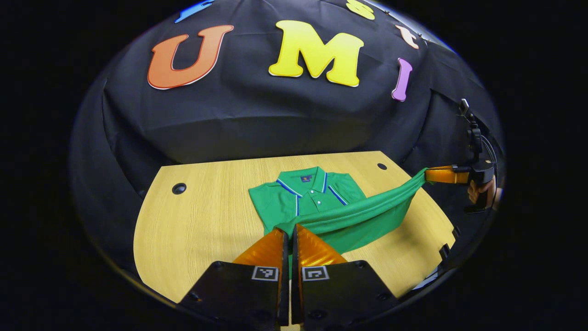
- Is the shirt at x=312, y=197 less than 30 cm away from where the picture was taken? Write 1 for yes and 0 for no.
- 0
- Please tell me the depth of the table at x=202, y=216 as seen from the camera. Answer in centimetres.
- It's 30.0 cm away.
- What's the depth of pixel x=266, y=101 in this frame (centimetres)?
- It's about 42.3 cm away.
